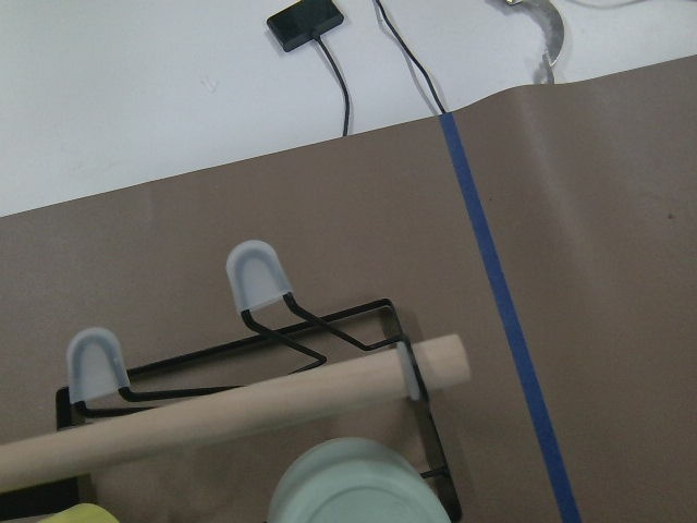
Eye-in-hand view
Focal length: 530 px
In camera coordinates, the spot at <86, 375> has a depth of 19.6 centimetres.
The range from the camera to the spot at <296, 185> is 40.9 centimetres.
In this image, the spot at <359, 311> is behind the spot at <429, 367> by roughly 18.6 centimetres.
